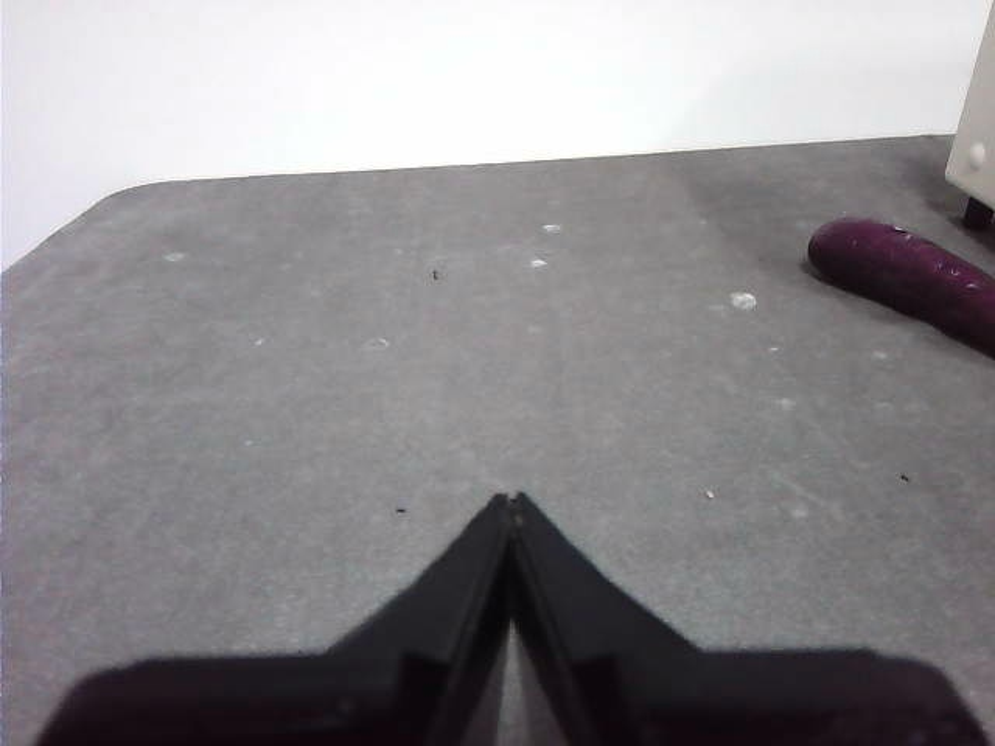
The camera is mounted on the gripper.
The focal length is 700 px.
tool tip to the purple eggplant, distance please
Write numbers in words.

three hundred eighty-seven millimetres

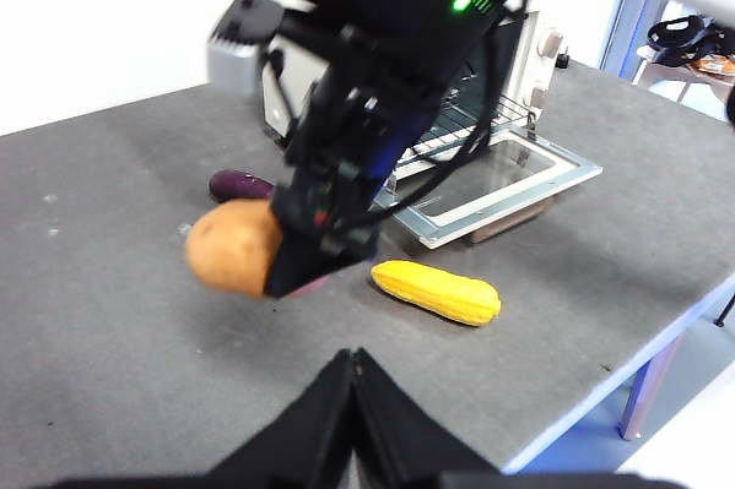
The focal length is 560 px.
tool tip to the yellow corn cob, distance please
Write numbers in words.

four hundred thirty-one millimetres

